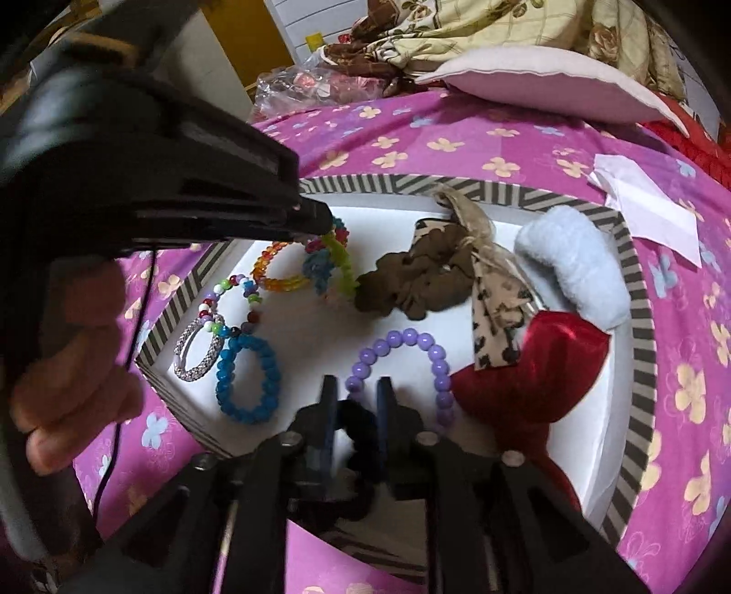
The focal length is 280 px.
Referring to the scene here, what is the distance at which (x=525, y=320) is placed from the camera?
0.116 meters

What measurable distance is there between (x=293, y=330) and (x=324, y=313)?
2.5 centimetres

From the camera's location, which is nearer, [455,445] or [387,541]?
[455,445]

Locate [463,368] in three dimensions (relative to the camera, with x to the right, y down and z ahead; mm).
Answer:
(57, 29, 135)

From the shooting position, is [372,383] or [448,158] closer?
[372,383]

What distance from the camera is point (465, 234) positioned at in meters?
0.156

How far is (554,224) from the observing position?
0.404ft

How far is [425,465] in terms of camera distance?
0.243 ft

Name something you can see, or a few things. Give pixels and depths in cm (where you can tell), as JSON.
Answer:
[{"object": "leopard-print bow", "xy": [495, 301], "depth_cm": 11.4}, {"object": "pale blue fluffy tie", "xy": [575, 270]}, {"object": "silver bangle", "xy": [198, 352]}, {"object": "black scrunchie", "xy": [359, 438], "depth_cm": 12.5}, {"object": "blue bracelet", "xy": [249, 379]}, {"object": "purple bead bracelet", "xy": [402, 352]}]

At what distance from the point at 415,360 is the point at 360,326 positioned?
0.043 meters

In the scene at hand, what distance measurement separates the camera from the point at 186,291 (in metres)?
0.223

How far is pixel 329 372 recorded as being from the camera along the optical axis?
16.7 centimetres

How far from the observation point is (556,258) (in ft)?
0.379

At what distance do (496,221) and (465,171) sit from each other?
9.5cm

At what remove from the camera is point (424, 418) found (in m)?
0.134

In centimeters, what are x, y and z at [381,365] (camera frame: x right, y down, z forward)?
(1.6, 3.1, 15.9)

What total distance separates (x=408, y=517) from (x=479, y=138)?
1.255ft

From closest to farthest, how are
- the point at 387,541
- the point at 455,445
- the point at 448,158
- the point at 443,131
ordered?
the point at 455,445 → the point at 387,541 → the point at 448,158 → the point at 443,131
